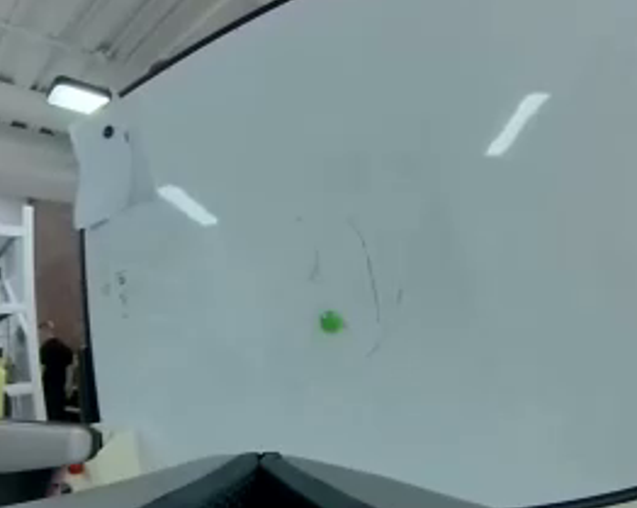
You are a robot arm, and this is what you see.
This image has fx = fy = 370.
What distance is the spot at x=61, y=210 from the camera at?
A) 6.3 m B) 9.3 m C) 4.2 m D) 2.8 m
D) 2.8 m
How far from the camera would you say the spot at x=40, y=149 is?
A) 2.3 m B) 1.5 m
A) 2.3 m
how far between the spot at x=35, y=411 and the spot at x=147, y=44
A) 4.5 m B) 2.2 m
B) 2.2 m
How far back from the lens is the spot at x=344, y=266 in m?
0.5 m
